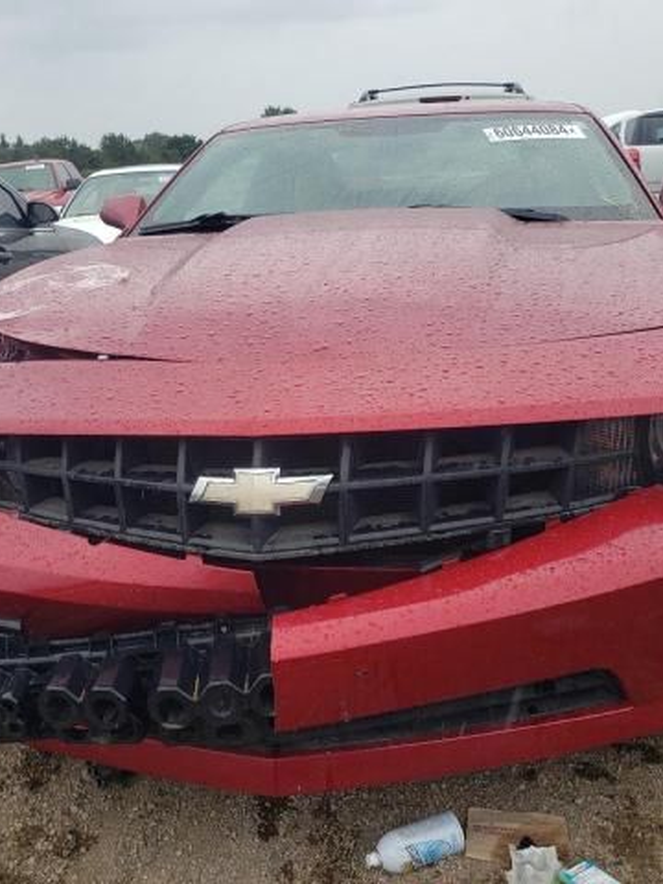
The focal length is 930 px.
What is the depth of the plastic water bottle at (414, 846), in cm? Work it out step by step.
Endpoints: (365, 864), (463, 829)
Actual size ≈ 20.5 cm
Apparent size = √((463 − 365)² + (864 − 829)²) = 104 px
Distance from the camera = focal length × actual size / apparent size = 930 × 20.5 / 104 = 183.3 cm
